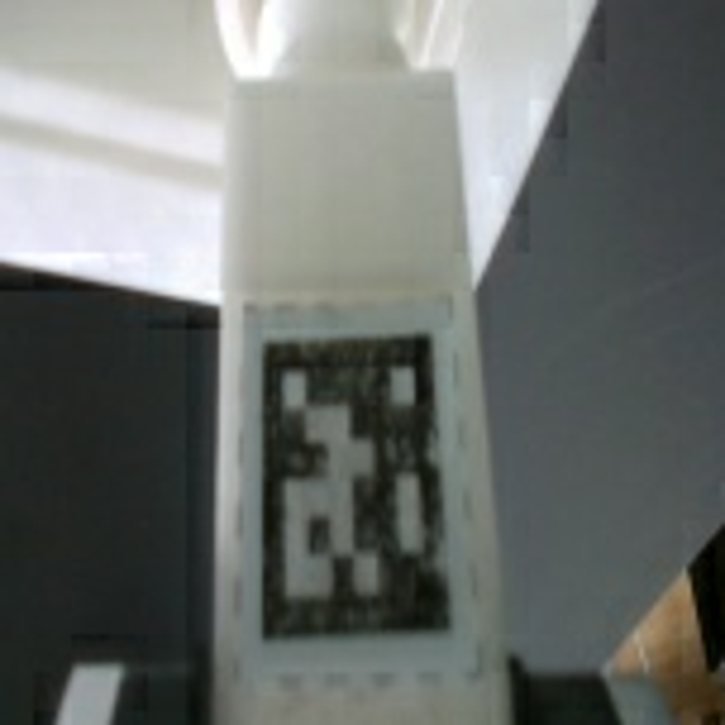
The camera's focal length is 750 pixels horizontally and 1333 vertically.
Q: Please tell me the depth of the held leg near (350, 369) as seen from the camera. Roughly is fine. Don't use digits.
A: three inches
Q: Depth estimate for the spot at (507, 174), please. Roughly is fine. Don't use digits.
A: six inches
Q: What's the distance from my viewpoint to the spot at (426, 26)? Roughly is fine. Don't use digits.
A: five inches
Q: Work out how far the spot at (107, 121) is from the camera's viewpoint. Roughly is fine. Don't use digits.
A: five inches
Q: What's the z-distance of the spot at (97, 350) from the camera? Roughly is fine. Don't use digits.
A: eight inches
Q: What's the depth to the spot at (350, 660)? Roughly is fine. Don't use digits.
A: three inches
Q: What depth does the camera see the spot at (393, 240) at? Roughly is fine. Don't use digits.
A: three inches
